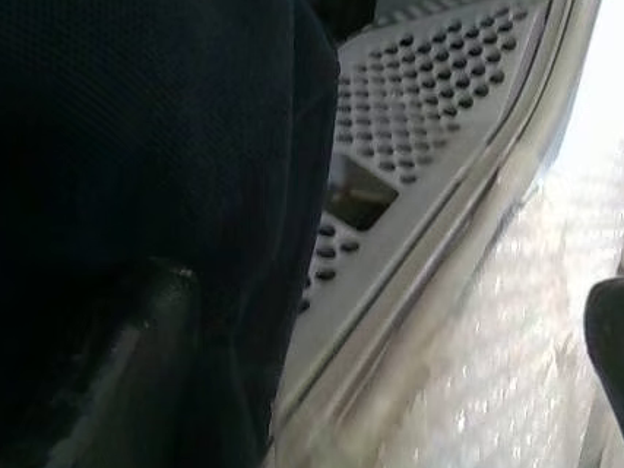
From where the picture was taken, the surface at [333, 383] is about 11.4 centimetres away.
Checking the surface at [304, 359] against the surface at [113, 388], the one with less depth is the surface at [113, 388].
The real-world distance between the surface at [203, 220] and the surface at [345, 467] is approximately 5.2 centimetres.
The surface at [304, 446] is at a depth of 10.6 centimetres.
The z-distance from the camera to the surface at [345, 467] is 10.7 centimetres.
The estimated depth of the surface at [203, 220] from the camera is 9.3 centimetres.
